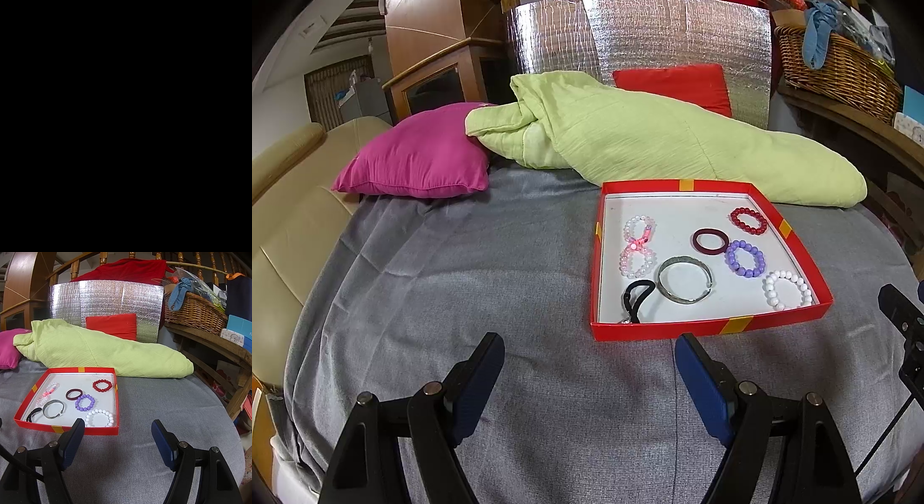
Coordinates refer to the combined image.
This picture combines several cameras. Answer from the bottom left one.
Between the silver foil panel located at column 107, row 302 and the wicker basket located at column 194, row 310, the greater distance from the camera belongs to the silver foil panel.
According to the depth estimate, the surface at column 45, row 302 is 0.747 meters from the camera.
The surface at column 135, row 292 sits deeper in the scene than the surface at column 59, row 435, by 0.600 meters.
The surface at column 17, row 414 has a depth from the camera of 0.197 meters.
